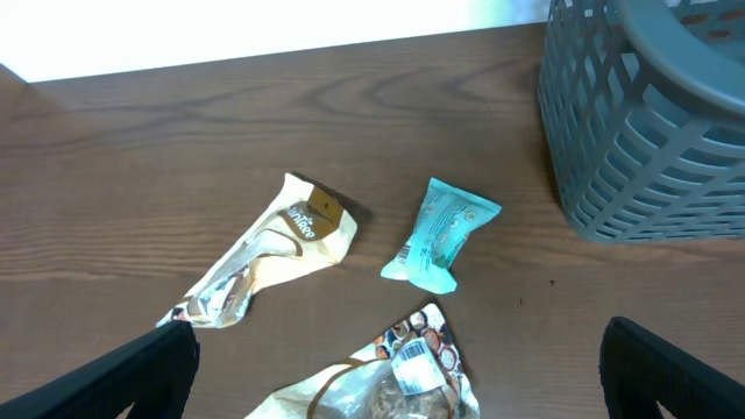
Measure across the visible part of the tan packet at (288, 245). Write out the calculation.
Actual span ≈ 17.7 cm
Opposite edges: (217, 328), (330, 197)
Apparent span = sqrt((330 - 217)^2 + (328 - 197)^2) = 173 px
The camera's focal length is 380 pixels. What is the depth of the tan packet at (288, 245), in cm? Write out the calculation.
Distance from the camera = focal length * actual span / apparent span = 380 * 17.7 / 173 = 38.9 cm
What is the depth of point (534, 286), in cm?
38.6
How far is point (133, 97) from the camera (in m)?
0.592
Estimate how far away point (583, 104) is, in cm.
28.6
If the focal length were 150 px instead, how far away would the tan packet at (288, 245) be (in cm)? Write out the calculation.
Distance from the camera = focal length * actual span / apparent span = 150 * 17.7 / 173 = 15.3 cm
